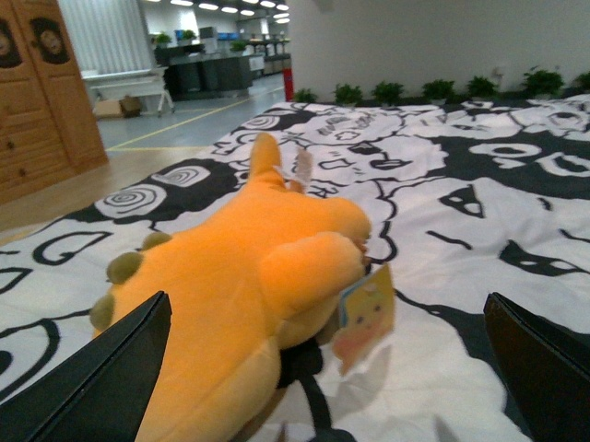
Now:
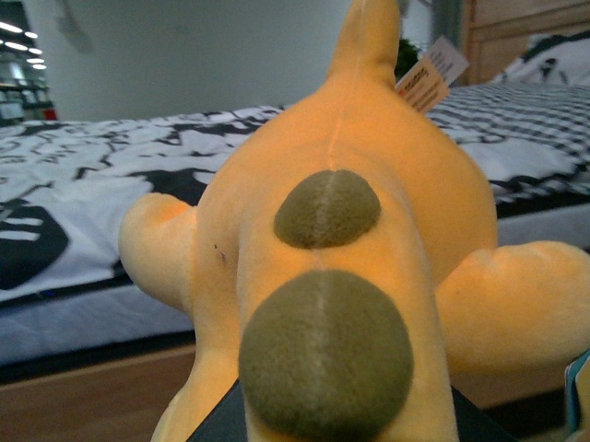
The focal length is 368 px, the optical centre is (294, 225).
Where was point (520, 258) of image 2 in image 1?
moved
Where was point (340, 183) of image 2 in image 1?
moved
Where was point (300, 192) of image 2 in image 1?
moved
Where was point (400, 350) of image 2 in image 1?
on the gripper
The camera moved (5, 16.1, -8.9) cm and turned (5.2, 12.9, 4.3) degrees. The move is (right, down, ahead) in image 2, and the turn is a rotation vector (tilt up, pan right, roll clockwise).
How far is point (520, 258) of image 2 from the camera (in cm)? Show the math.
In image 1: it moved, so can't triangulate
Depth ≈ 11.2 cm
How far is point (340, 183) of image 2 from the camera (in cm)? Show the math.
In image 1: it moved, so can't triangulate
Depth ≈ 6.9 cm
